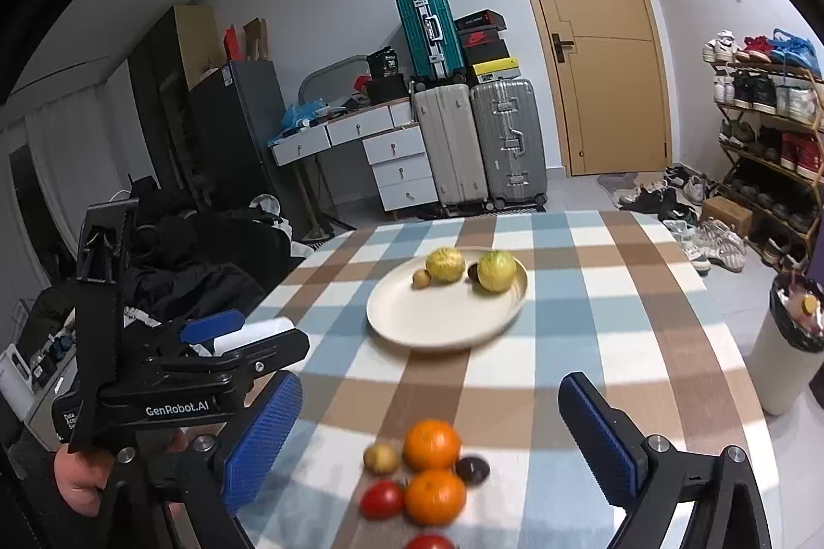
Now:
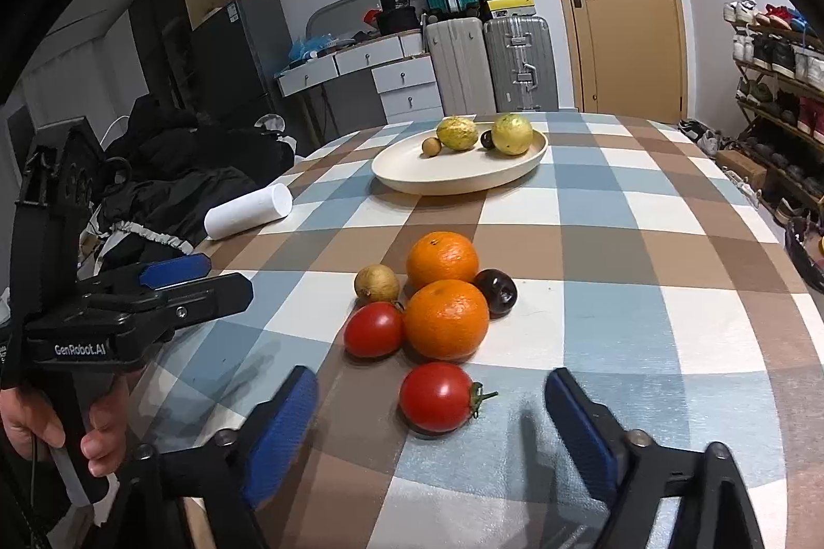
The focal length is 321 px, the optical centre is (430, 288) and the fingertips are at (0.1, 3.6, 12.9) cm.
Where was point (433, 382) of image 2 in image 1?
[426, 547]
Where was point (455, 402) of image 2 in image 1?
out of view
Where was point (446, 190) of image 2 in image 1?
[435, 349]
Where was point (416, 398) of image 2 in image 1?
out of view
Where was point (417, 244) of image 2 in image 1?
[412, 433]
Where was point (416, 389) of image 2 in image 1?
out of view
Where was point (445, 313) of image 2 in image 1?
[433, 502]
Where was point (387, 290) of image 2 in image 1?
[390, 467]
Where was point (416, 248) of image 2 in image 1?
[411, 438]
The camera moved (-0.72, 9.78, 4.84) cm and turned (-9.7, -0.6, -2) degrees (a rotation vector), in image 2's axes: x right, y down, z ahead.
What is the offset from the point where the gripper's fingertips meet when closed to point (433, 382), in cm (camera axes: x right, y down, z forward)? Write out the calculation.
Match in image 1: (426, 547)
Lens distortion: too large to triangulate
Estimated depth ≈ 12.9 cm
Right of the camera = (x - centre x) * depth / focal length = (433 - 430) * 12.9 / 321 = 0.1 cm
Down from the camera = (y - centre y) * depth / focal length = (382 - 288) * 12.9 / 321 = 3.8 cm
Offset = (right, down, depth) - fingertips = (0.1, 3.8, 12.9) - (0.1, 3.6, 12.9) = (0.0, 0.2, 0.0) cm
Between the fingers? yes
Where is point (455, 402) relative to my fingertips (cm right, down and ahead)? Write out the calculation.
Match in image 1: out of view, so can't triangulate
Estimated depth ≈ 12.5 cm
Right of the camera ≈ 1.0 cm
Down from the camera ≈ 4.7 cm
Offset = (right, down, depth) - fingertips = (1.0, 4.7, 12.5) - (0.1, 3.6, 12.9) = (0.9, 1.1, -0.4) cm
Between the fingers? yes
